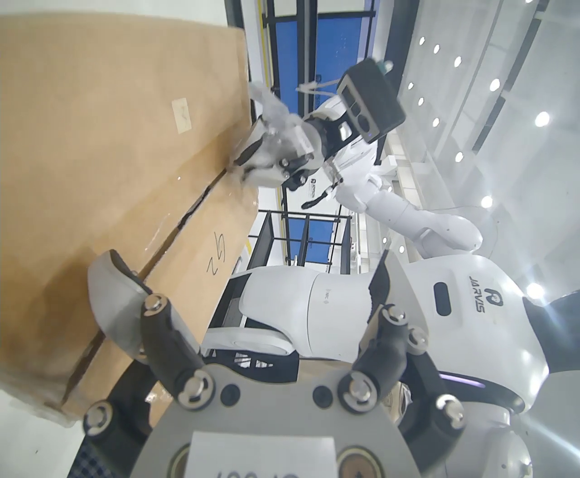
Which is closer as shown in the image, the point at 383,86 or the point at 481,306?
the point at 383,86

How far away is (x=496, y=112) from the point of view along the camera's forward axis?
3.41 m

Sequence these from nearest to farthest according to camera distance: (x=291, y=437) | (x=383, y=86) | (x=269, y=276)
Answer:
(x=291, y=437)
(x=383, y=86)
(x=269, y=276)

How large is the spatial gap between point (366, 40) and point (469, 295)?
2738 millimetres

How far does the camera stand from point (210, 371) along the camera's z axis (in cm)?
6.1

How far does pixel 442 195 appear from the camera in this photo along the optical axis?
4199mm

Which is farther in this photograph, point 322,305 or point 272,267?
point 272,267

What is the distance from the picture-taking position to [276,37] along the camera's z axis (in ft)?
7.38

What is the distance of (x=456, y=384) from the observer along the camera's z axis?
339 mm

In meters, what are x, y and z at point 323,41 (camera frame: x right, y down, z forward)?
(0.474, -2.063, 2.117)

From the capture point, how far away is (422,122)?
4802mm

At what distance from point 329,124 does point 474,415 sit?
509 mm

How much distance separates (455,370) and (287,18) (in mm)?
3059

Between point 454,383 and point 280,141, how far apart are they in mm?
468

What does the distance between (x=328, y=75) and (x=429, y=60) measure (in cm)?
398.3

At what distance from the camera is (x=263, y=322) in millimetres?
536

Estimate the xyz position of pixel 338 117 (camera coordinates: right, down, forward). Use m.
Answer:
(0.082, -0.166, 0.283)

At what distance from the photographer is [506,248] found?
3667mm

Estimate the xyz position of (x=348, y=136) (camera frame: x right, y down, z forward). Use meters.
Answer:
(0.093, -0.138, 0.279)

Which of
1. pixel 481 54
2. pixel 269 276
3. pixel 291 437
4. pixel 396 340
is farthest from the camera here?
pixel 481 54

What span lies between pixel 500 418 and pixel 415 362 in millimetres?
460

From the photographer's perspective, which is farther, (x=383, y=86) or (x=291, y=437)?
(x=383, y=86)

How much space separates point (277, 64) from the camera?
2.44m
